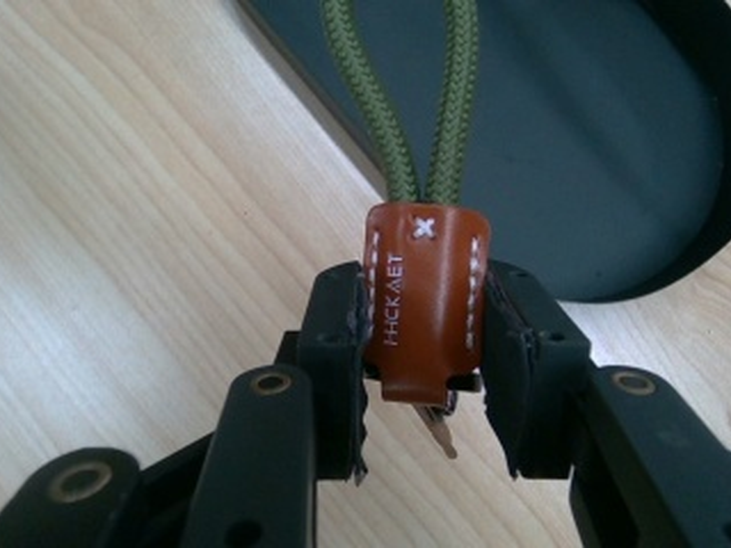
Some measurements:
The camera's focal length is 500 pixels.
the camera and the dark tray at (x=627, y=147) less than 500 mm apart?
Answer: Yes
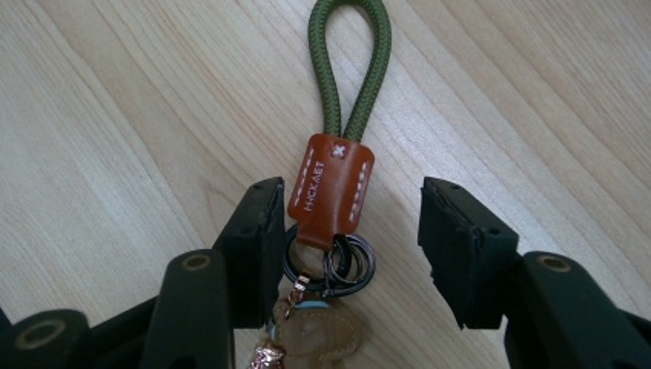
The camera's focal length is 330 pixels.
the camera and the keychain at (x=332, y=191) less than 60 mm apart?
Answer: No
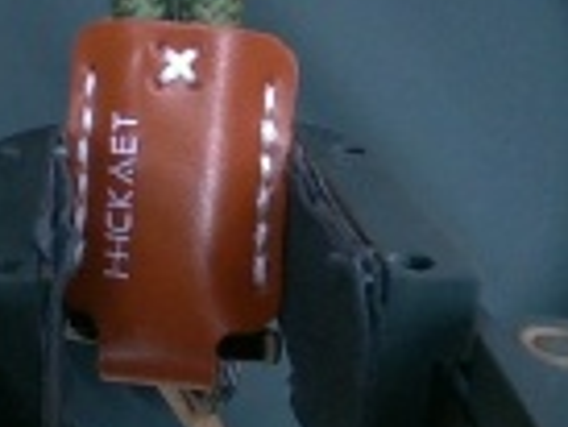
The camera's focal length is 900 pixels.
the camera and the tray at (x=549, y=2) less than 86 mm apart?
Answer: No
